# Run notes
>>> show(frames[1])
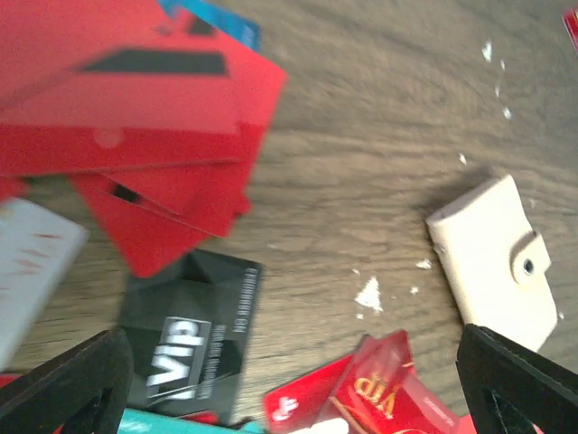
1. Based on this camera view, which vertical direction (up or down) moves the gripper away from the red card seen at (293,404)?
Up
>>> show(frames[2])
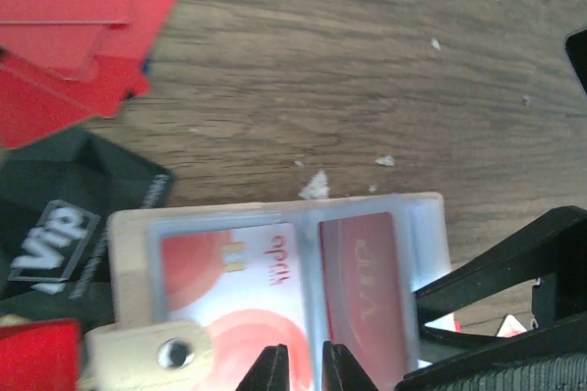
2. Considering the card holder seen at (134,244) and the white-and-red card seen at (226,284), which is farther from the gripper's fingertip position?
The card holder
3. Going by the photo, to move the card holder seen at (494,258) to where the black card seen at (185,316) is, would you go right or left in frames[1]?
Left
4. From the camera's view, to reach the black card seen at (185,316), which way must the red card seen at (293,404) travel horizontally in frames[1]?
Left
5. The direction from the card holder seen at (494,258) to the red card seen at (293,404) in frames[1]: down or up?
Down
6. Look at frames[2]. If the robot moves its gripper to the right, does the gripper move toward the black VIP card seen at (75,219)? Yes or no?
No
